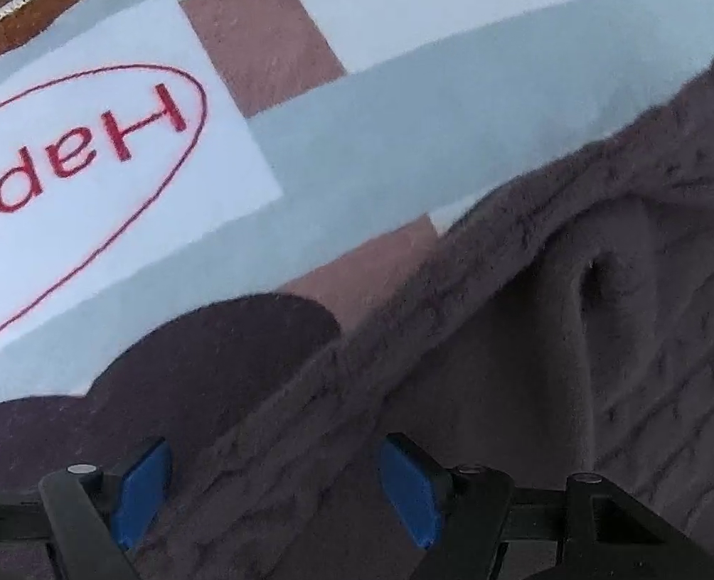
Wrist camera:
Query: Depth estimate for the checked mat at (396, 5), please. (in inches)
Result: Approximately 8.3 in.
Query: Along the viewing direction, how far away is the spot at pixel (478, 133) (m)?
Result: Looks like 0.210 m.
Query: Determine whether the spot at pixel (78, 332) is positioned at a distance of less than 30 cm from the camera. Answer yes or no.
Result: Yes.
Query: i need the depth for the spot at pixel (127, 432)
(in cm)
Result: Close to 18.5 cm.
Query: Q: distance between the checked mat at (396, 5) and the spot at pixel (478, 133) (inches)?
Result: Best guess: 2.7 in.
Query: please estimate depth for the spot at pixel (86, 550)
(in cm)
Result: About 5.9 cm from the camera.
